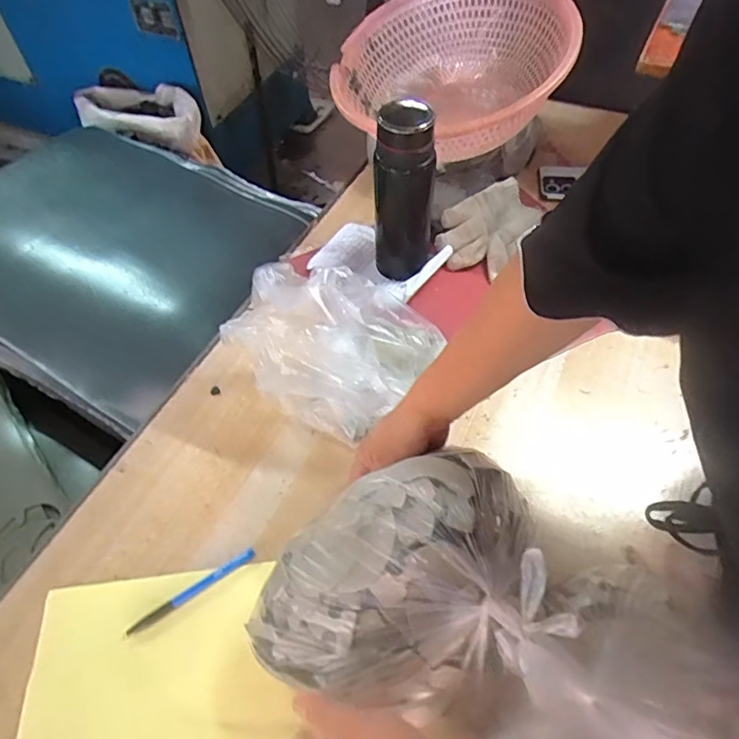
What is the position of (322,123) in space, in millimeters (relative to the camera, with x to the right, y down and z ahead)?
(-231, -1203, 2655)

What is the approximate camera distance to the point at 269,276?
56.0 centimetres

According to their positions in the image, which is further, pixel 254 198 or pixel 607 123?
pixel 254 198

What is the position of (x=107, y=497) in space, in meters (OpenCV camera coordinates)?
(-0.282, 0.137, 0.584)

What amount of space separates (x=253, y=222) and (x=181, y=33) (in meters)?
1.002

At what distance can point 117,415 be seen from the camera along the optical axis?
103.9cm

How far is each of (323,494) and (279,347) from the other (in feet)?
0.538

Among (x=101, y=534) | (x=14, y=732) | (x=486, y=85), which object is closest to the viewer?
(x=14, y=732)

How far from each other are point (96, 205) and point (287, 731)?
3.873ft

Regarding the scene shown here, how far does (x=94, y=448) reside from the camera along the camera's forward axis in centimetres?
121.4

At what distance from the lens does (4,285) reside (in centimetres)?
129.1

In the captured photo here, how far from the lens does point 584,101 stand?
3.193ft

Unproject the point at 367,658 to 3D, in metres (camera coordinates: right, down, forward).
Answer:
(-0.002, 0.211, 0.396)

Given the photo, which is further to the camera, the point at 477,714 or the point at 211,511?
the point at 211,511

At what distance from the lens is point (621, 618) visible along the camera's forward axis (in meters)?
0.406

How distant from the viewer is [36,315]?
52.35 inches

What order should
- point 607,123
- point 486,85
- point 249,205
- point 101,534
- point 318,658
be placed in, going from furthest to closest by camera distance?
point 249,205
point 607,123
point 486,85
point 101,534
point 318,658

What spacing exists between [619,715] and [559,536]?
18.6 centimetres

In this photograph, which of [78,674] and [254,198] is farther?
[254,198]

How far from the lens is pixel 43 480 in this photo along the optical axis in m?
1.032

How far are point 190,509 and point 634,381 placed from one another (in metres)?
0.532

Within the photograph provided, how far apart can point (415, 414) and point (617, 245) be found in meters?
0.220

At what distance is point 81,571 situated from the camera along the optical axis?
0.540 metres
